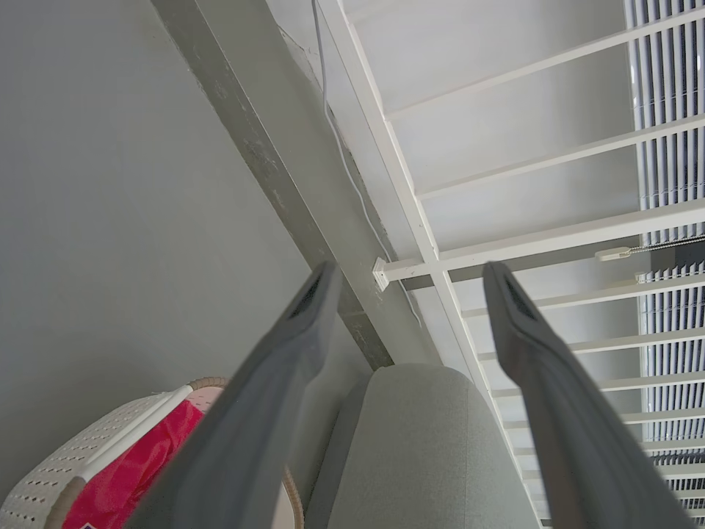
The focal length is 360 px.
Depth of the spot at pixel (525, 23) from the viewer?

Its depth is about 30.1 inches.

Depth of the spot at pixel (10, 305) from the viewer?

Its depth is about 15.4 inches.

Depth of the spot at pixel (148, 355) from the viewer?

Its depth is about 19.9 inches.

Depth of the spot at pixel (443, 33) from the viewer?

Its depth is about 32.6 inches.

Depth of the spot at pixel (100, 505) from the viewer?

Its depth is about 14.8 inches.

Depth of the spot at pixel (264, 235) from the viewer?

Its depth is about 29.3 inches.

